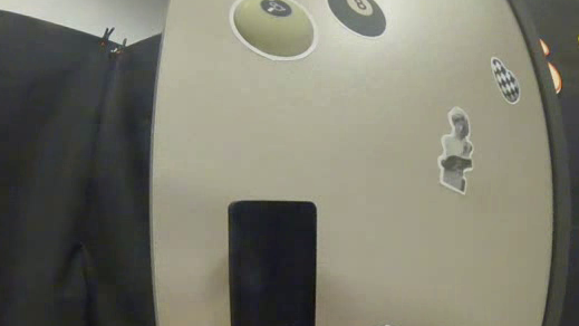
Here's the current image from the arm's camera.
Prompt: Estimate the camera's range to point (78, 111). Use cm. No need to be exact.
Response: 111 cm

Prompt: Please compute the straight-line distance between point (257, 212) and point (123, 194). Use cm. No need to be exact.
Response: 102 cm

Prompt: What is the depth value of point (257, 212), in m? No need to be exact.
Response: 0.12 m

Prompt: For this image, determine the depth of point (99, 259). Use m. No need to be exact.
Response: 0.98 m

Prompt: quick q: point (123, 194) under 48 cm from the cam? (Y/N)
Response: N

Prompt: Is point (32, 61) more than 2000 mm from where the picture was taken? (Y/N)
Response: N

